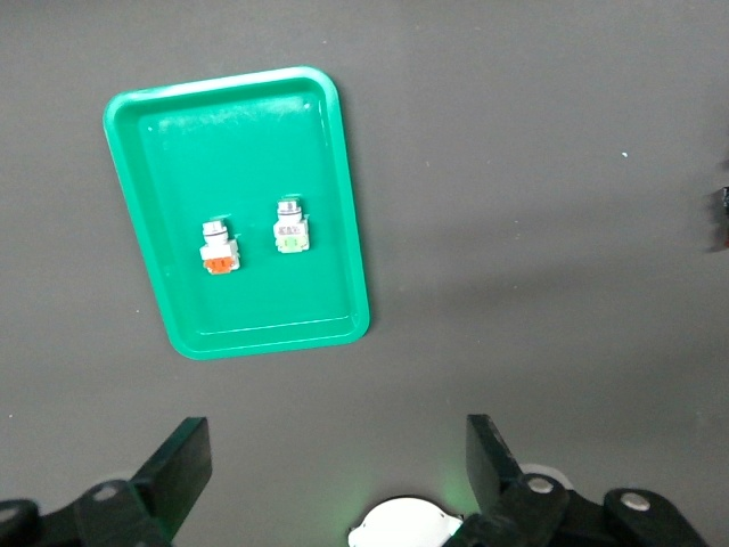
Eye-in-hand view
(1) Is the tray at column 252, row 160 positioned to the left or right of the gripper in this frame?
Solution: left
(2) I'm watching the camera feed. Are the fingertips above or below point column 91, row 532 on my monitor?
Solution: above
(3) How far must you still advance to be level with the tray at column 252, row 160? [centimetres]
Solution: 37.6
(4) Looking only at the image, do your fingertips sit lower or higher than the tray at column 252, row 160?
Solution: lower
